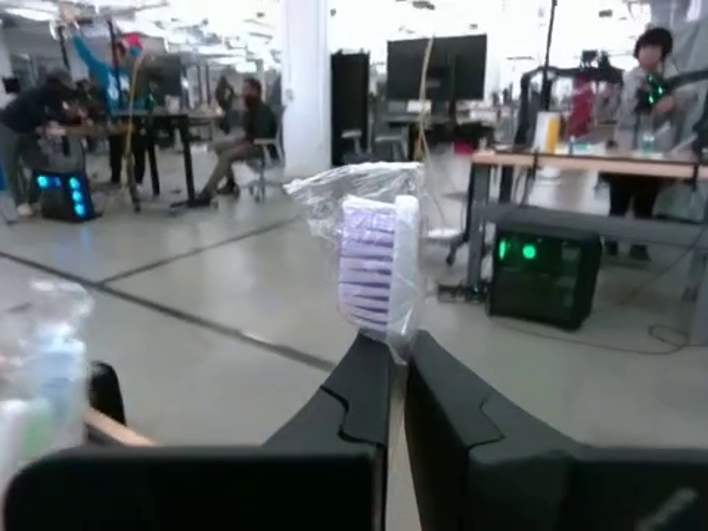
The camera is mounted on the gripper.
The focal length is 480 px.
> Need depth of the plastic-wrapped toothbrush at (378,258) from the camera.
About 9.4 centimeters.
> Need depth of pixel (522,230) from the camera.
About 262.1 centimeters.
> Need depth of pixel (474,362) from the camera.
About 227.2 centimeters.
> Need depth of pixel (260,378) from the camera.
About 207.0 centimeters.
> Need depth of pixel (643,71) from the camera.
About 326.6 centimeters.
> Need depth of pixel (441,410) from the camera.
About 7.0 centimeters.
